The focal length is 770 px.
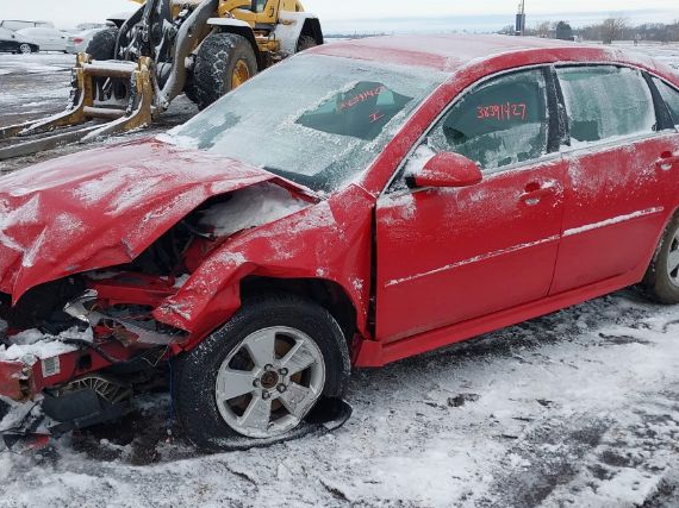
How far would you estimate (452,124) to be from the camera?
3562 millimetres

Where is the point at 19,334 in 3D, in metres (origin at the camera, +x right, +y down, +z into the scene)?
(-1.22, 0.31, 2.96)

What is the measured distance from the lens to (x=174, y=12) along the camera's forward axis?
39.6 ft

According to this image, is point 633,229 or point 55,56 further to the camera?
point 55,56

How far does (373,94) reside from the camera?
148 inches

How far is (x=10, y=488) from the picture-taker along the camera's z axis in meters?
2.94

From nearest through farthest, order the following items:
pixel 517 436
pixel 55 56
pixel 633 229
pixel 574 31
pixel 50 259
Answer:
pixel 50 259 → pixel 517 436 → pixel 633 229 → pixel 55 56 → pixel 574 31

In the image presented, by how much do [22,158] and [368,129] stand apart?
6.98 metres

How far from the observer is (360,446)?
3.27 m

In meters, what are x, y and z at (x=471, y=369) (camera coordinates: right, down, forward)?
(0.68, 0.60, 3.98)

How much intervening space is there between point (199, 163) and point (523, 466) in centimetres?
191

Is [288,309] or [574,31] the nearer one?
[288,309]

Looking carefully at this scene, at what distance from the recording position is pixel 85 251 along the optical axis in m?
2.88

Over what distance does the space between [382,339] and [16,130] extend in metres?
8.38

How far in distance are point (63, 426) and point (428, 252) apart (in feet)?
5.43

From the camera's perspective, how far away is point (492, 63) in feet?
12.3

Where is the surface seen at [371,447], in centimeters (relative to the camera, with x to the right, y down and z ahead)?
(13, 82, 326)

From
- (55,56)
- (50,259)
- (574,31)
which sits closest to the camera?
(50,259)

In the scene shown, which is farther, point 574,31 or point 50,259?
point 574,31

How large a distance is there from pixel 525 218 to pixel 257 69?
9.47 meters

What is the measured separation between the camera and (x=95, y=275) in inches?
122

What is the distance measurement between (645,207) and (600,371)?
97 centimetres

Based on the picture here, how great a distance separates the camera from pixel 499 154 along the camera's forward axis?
145 inches
